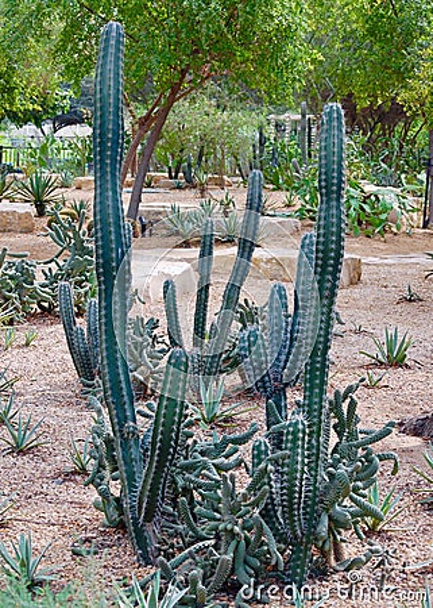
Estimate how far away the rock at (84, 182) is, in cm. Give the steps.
Edges: (74, 183), (93, 183)
Physical size ≈ 38.1 cm
Apparent size = 93 − 74 = 19 px
Focal length ≈ 930 px
Distance = focal length × physical size / apparent size = 930 × 38.1 / 19 = 1864.9 cm
